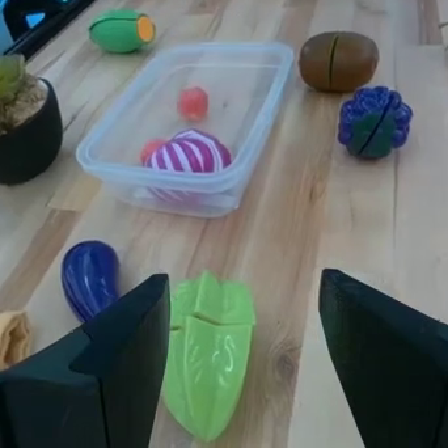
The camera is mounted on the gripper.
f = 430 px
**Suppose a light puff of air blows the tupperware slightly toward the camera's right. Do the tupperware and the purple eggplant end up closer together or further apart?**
Further apart

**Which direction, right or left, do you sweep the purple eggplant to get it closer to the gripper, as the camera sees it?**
Right

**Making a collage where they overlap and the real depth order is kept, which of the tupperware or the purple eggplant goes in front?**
The purple eggplant

